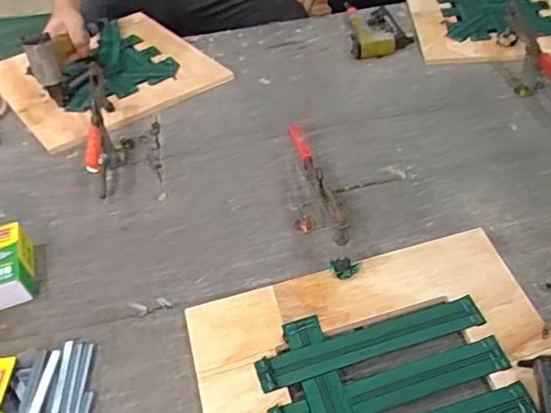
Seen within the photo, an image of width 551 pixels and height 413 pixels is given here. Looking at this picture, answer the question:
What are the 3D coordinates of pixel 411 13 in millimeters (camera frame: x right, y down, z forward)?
(342, -480, 1339)

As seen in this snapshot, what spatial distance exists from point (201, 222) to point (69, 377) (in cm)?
30.2

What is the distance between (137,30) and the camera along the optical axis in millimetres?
1387

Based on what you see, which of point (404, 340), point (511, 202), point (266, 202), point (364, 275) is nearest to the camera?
point (404, 340)

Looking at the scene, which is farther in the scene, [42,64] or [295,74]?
[295,74]

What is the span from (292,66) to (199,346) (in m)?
0.752

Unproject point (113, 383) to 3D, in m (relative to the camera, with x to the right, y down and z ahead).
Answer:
(-0.200, 0.222, 0.689)

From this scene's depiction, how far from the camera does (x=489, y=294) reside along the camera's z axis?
0.680 m

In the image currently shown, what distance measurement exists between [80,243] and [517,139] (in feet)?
2.534

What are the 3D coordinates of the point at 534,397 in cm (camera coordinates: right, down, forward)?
(29.6, 21.9, 57.2)

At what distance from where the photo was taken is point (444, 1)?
4.387 feet

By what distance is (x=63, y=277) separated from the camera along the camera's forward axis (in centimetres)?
84.2

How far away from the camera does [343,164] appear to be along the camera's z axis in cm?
94.3

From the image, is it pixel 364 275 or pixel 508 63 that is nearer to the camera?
pixel 364 275

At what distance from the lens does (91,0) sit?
162.3cm

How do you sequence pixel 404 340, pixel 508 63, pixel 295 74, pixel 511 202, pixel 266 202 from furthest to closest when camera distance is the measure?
pixel 295 74, pixel 508 63, pixel 266 202, pixel 511 202, pixel 404 340

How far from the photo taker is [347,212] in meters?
0.845

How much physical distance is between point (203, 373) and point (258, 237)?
0.247 meters

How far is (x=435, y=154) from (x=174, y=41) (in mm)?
711

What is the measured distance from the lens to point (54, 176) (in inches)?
40.43

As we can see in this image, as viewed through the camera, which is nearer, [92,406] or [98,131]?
[92,406]

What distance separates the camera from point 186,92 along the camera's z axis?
118.7 centimetres

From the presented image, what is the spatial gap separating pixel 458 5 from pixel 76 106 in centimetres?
91.2
